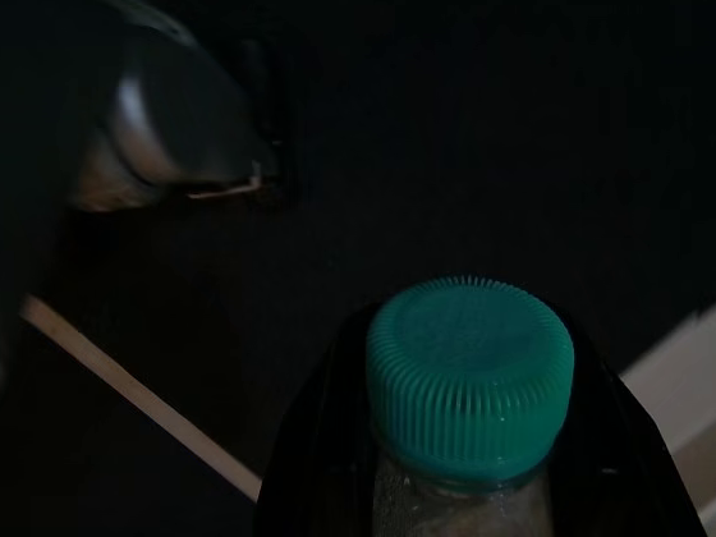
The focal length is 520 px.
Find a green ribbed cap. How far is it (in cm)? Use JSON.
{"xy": [472, 357], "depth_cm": 6.8}
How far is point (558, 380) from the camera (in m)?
0.07
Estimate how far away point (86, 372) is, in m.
0.62
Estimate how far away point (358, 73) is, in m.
0.56
